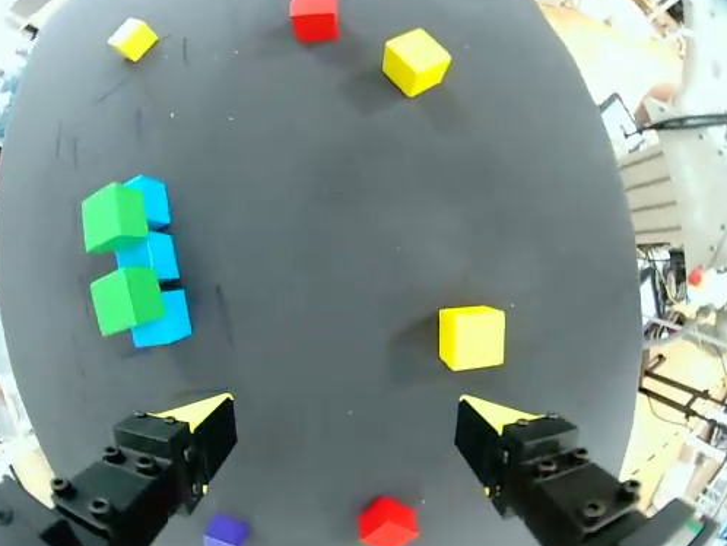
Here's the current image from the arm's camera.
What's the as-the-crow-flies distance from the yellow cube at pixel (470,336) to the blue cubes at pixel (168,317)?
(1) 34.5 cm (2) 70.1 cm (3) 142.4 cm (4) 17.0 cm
4
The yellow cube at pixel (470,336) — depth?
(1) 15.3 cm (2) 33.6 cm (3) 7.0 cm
1
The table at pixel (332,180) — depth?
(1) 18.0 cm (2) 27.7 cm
1
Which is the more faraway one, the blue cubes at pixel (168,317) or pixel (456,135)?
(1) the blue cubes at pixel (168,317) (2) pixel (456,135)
2
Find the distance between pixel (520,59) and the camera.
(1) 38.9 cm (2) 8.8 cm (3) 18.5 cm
3
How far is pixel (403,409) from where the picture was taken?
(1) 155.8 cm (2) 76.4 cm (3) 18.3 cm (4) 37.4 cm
3
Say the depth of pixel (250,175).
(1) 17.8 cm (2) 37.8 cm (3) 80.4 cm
1
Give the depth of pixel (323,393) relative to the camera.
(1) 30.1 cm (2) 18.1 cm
2
